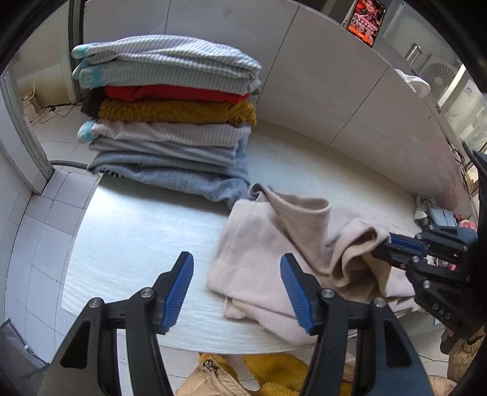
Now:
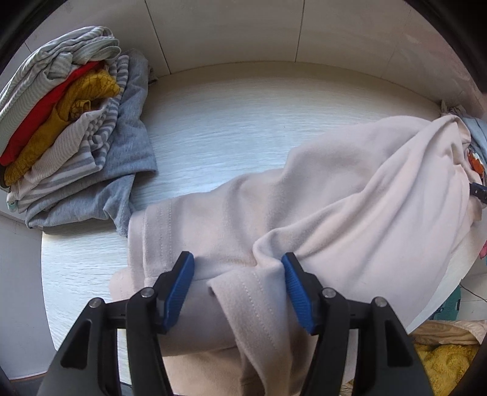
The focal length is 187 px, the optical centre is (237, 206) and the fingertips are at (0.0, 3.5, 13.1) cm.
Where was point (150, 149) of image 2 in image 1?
[250, 170]
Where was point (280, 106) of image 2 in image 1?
[318, 175]
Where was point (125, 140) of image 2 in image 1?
[241, 156]
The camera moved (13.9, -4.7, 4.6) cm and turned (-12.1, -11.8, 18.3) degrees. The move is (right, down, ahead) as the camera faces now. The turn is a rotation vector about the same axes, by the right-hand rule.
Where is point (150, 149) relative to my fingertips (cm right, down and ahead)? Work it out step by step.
Same point in image 1: (250, 170)
Lens distortion: too large to triangulate
Depth: about 18.2 cm
Right of the camera: about -9.5 cm
Down from the camera: about -6.3 cm
From the fingertips = (right, down, depth) - fingertips = (-9.5, -6.3, 18.2) - (0.0, 3.5, 13.1) = (-9.5, -9.8, 5.1) cm
Is that point where the fingertips would close? no
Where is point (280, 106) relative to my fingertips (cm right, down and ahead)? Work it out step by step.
Same point in image 1: (318, 175)
Lens distortion: too large to triangulate
Depth: about 20.8 cm
Right of the camera: about 5.5 cm
Down from the camera: about -12.8 cm
From the fingertips = (right, down, depth) - fingertips = (5.5, -12.8, 20.8) - (0.0, 3.5, 13.1) = (5.5, -16.3, 7.7) cm
Is that point where the fingertips would close? no
